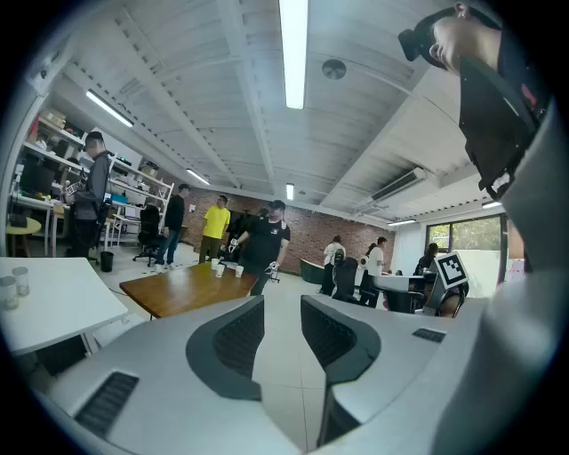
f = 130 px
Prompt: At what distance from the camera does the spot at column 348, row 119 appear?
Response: about 1.47 m

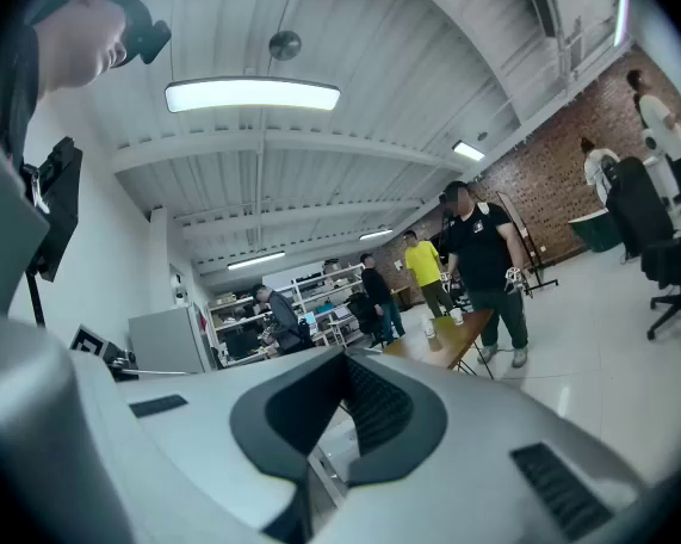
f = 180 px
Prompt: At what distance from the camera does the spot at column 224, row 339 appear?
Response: about 3.23 m

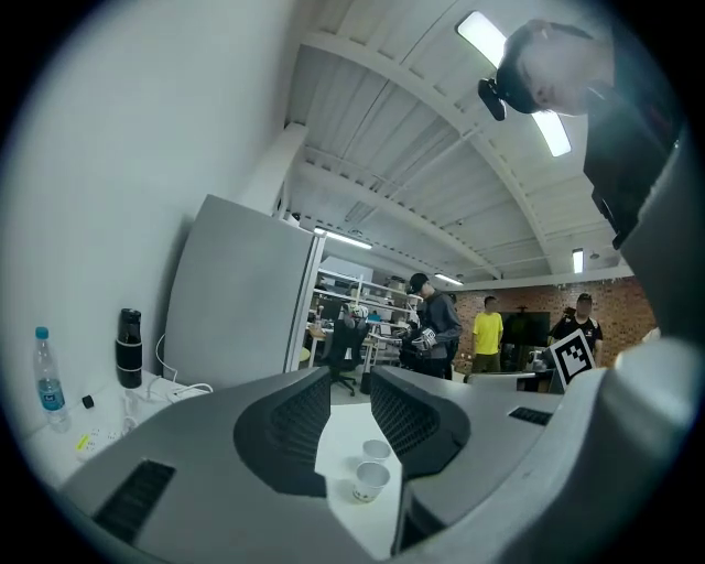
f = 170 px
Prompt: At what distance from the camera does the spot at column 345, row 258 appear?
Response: about 4.26 m

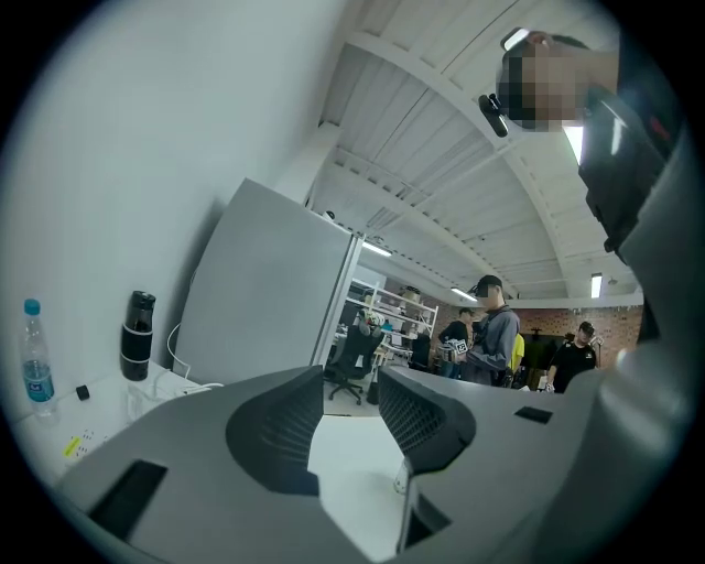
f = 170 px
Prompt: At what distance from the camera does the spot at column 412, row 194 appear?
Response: about 2.13 m

